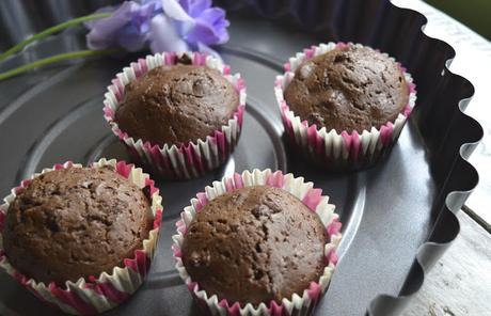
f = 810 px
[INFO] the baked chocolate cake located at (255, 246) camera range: 12.7 in
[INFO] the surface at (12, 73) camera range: 17.7 in
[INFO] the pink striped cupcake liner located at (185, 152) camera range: 14.9 in
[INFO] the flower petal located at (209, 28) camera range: 17.4 in
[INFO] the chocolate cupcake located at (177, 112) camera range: 14.9 in
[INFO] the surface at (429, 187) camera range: 15.2 in
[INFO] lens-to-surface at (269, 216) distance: 13.0 in
